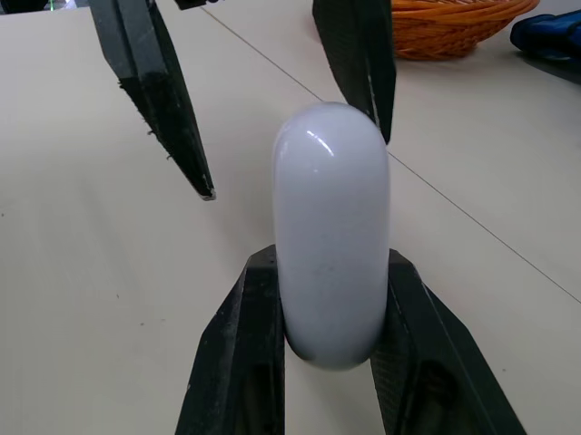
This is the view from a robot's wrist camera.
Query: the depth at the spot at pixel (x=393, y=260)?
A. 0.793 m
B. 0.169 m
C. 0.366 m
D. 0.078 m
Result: D. 0.078 m
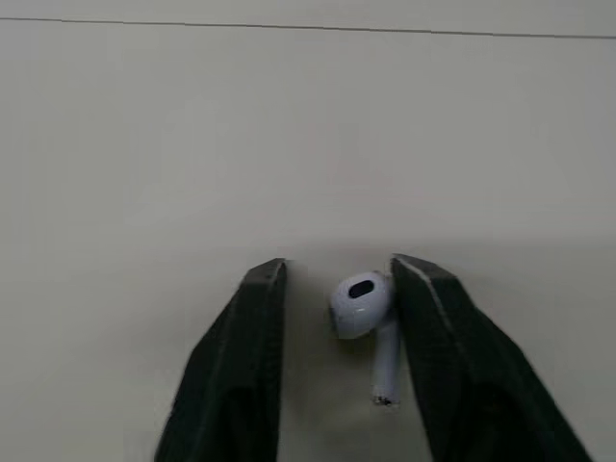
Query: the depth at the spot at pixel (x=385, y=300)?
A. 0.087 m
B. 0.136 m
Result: A. 0.087 m
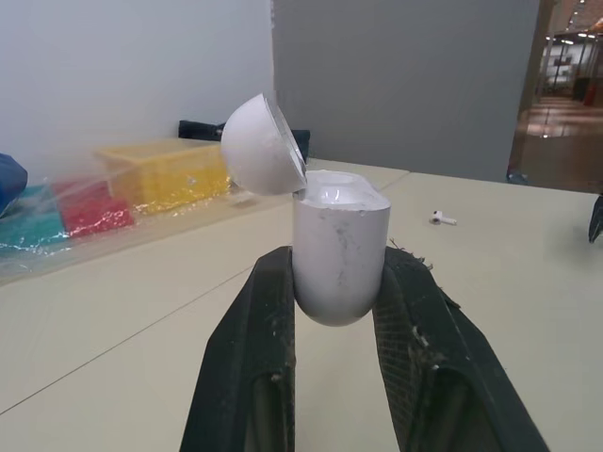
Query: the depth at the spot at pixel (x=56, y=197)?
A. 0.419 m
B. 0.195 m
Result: A. 0.419 m
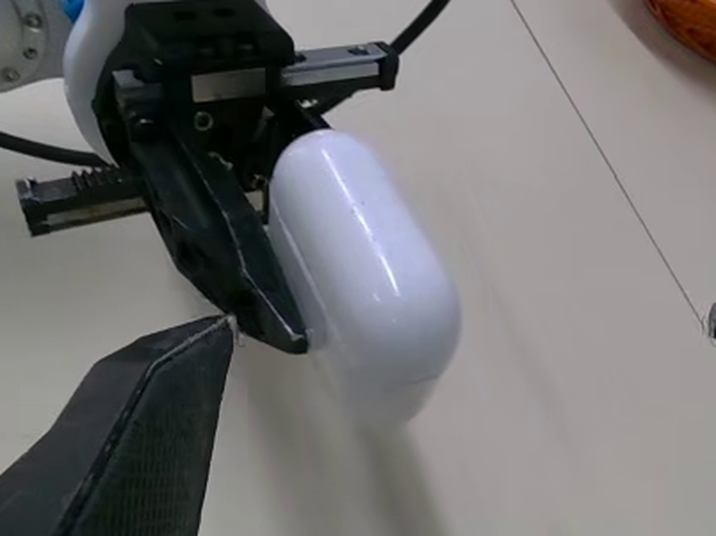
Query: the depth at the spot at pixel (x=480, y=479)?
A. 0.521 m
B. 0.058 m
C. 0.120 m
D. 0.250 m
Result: D. 0.250 m
